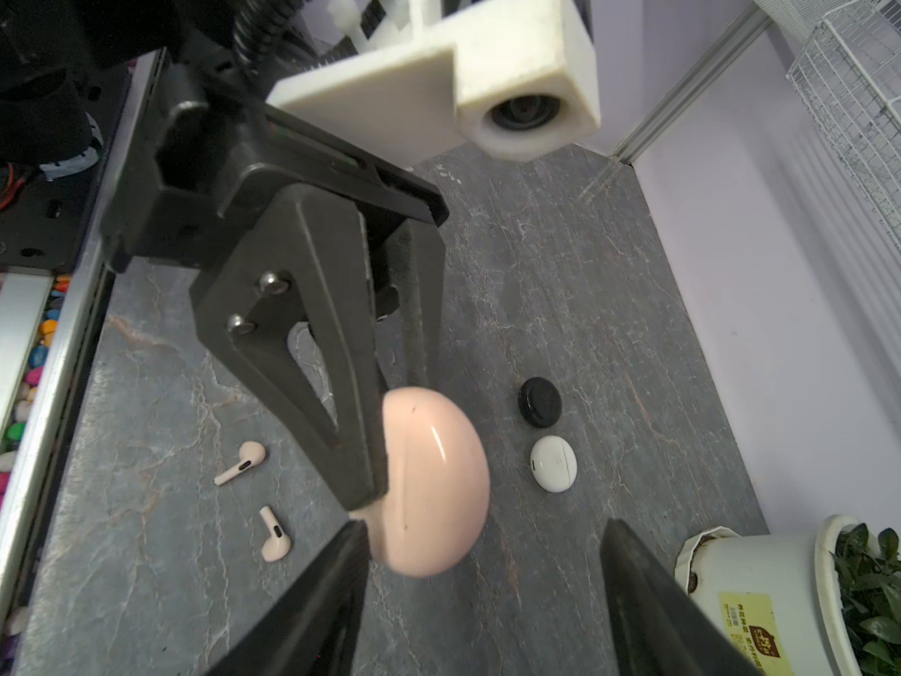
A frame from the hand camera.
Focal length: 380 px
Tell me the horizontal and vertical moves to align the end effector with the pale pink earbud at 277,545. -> left: 0.138 metres; down: 0.146 metres
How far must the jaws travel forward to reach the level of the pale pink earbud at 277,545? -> approximately 0.102 metres
